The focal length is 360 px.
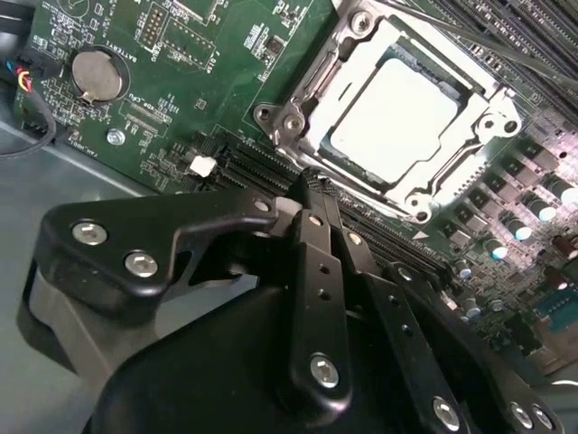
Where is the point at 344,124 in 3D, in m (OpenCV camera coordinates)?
(0.024, -0.038, 0.151)

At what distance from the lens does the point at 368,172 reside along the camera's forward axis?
0.548 feet

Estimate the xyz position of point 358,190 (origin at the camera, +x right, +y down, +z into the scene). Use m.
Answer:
(0.035, -0.012, 0.175)

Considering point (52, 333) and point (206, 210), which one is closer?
point (52, 333)

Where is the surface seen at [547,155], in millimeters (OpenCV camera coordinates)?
(116, -26, 158)

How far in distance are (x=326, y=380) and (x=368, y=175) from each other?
12.1cm

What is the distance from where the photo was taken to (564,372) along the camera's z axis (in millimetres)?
196

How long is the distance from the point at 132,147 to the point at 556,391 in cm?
24.8

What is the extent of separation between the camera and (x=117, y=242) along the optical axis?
71mm

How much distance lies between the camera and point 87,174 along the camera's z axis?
16.4 centimetres

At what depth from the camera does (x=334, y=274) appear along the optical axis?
0.302 ft

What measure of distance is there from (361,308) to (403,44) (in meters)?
0.105

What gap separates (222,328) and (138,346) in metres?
0.016

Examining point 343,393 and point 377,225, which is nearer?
point 343,393

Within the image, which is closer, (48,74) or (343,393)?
(343,393)

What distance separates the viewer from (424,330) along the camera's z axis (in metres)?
0.102

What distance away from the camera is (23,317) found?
7.7 centimetres

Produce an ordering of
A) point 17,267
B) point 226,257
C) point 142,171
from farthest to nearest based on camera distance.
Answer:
point 17,267
point 142,171
point 226,257

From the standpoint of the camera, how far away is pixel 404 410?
0.066 meters

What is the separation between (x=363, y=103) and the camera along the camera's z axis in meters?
0.147

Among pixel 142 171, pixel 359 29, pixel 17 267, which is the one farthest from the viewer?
pixel 17 267

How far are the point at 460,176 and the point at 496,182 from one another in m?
0.018

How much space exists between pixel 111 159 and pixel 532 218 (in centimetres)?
21.1
